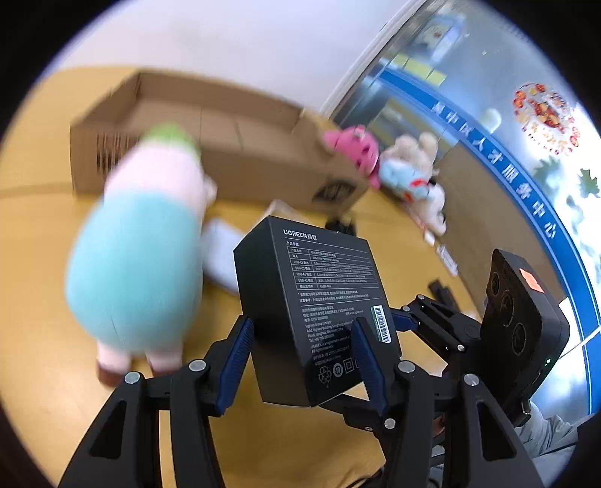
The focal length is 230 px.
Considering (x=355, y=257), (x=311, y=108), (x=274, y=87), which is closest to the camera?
(x=355, y=257)

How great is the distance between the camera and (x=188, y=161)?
0.15 m

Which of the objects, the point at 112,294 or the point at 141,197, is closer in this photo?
the point at 112,294

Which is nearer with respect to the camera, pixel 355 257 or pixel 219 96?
pixel 355 257

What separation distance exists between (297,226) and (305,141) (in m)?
0.47

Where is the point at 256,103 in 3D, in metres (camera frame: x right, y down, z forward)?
(-0.112, -0.387, 0.469)

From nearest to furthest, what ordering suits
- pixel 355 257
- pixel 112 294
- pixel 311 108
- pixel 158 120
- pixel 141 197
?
pixel 112 294 → pixel 141 197 → pixel 355 257 → pixel 158 120 → pixel 311 108

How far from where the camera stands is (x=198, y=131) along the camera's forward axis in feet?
1.13

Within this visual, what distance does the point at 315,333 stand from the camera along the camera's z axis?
10.6 cm

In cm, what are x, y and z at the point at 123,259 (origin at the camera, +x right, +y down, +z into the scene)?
(-8.6, 0.0, 8.7)

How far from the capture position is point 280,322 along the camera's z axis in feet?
0.34

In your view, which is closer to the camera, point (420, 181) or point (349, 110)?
point (420, 181)

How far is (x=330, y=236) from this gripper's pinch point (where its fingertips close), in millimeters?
54

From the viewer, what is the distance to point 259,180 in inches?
10.80

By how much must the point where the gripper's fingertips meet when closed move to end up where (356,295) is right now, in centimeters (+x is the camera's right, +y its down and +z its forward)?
(3.3, -1.3, 0.5)

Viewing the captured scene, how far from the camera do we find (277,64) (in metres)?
0.72

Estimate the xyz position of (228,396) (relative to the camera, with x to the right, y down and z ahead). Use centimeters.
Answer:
(-2.7, 5.0, 7.0)

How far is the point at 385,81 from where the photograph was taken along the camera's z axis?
0.82 m

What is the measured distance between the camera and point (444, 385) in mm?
65

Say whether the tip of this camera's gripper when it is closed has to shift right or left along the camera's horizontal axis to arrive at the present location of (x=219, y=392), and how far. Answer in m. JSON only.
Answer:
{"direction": "left", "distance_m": 0.028}

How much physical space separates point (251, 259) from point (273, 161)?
0.572 ft

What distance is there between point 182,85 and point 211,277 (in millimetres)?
459

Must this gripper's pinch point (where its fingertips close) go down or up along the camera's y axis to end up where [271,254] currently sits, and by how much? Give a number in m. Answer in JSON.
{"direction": "up", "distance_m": 0.037}

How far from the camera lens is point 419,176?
583 mm

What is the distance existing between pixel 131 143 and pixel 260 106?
1.400ft

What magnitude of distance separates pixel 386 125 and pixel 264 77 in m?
0.59

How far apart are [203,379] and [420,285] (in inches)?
18.83
